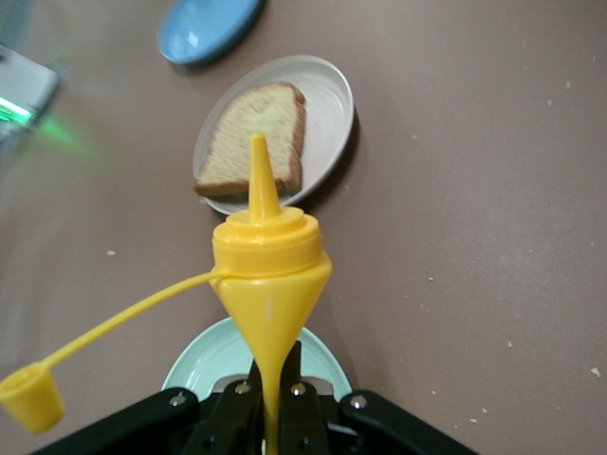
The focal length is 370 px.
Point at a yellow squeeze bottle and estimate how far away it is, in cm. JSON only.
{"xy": [275, 263], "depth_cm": 11.3}
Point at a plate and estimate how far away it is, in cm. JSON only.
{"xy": [325, 89], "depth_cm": 40.0}
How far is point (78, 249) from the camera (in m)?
0.528
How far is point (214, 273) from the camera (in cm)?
12.0
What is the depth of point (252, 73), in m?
0.456
